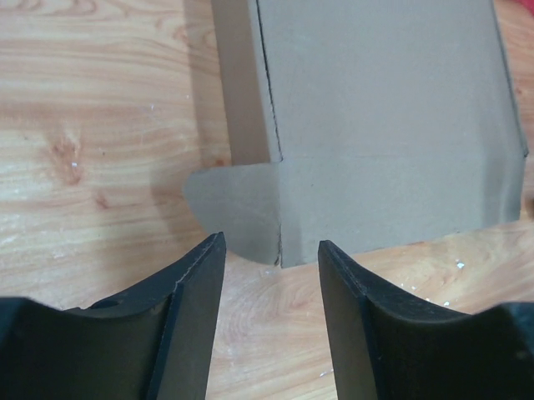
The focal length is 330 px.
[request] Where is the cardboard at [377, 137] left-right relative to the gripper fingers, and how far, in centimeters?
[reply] 6.8 cm to the right
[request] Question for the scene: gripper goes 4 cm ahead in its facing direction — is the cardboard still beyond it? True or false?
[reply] true
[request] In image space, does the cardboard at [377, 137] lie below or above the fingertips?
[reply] above
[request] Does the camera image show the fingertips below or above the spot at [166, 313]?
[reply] above
